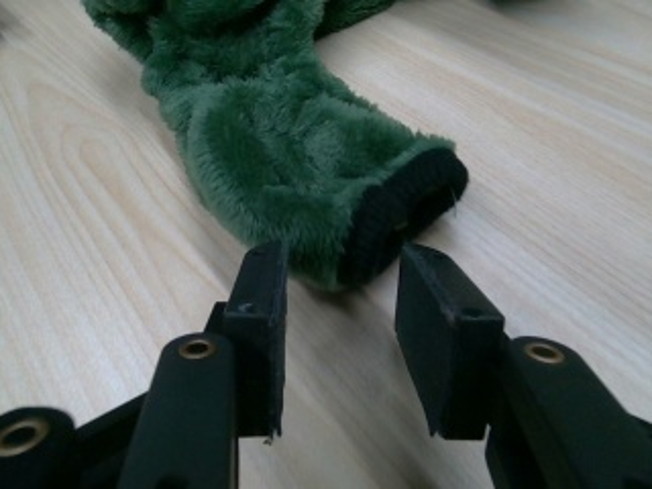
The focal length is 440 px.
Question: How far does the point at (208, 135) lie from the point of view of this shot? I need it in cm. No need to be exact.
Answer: It's about 12 cm away.

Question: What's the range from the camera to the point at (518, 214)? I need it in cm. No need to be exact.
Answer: 13 cm, roughly.

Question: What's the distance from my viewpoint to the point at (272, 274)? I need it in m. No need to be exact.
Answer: I'd say 0.08 m.

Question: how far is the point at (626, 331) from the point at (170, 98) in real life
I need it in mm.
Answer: Approximately 153 mm.

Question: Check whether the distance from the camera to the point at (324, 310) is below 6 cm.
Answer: No

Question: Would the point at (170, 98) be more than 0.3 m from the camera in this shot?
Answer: No

